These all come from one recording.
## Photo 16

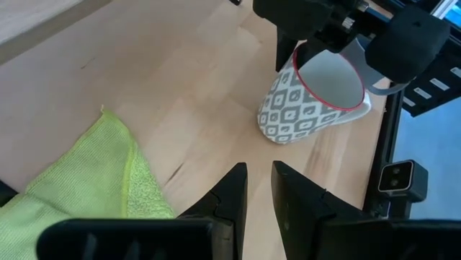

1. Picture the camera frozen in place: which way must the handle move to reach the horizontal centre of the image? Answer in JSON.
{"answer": "left"}
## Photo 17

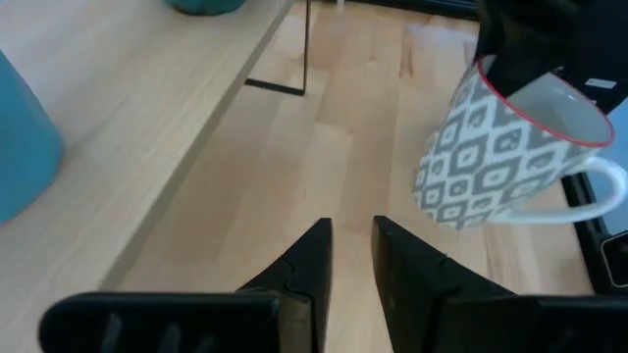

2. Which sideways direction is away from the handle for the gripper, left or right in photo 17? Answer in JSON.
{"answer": "left"}
